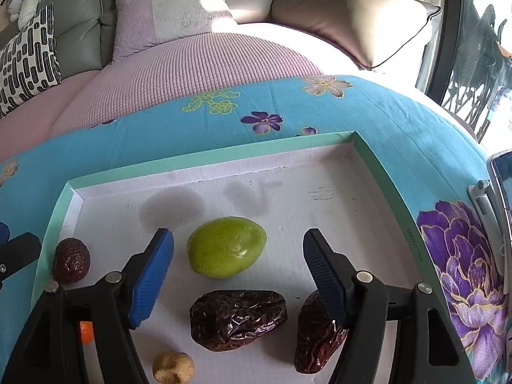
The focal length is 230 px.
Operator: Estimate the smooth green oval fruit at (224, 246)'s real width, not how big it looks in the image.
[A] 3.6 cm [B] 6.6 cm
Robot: A
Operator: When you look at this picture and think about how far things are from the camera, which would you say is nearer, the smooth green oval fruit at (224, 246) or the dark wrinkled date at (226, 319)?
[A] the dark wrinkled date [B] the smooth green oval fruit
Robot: A
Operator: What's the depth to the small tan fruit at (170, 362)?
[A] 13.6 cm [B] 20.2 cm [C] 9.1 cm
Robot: C
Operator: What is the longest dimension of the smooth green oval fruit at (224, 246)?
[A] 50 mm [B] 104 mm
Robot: A
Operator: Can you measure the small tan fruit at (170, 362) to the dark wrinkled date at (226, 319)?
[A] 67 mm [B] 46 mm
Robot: B
